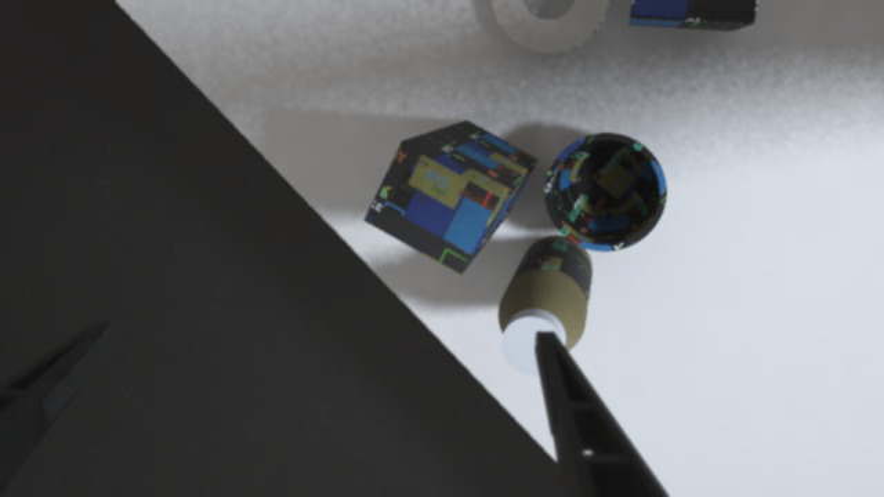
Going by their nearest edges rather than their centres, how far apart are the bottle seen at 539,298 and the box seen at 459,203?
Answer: 0.025 meters.
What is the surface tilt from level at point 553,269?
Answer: 90°.
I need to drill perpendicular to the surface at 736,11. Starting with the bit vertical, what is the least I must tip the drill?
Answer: 0°.
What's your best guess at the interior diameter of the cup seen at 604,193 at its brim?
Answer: 0.060 meters.
